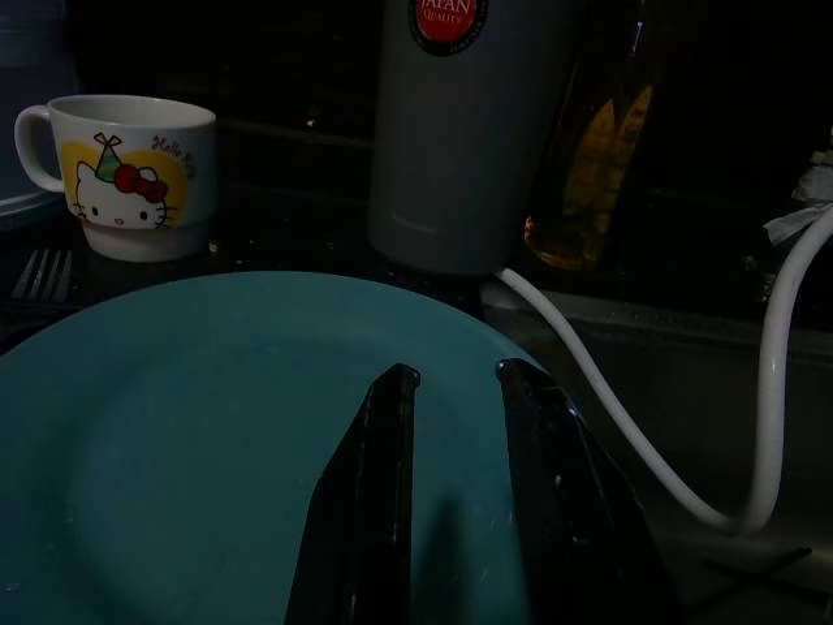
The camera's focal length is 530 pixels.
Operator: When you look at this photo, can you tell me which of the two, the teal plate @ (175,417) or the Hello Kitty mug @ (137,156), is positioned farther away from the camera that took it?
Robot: Hello Kitty mug
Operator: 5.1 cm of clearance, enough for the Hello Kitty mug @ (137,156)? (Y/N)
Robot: N.
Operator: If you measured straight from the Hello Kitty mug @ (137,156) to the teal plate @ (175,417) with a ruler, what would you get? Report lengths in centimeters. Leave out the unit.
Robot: 15.6
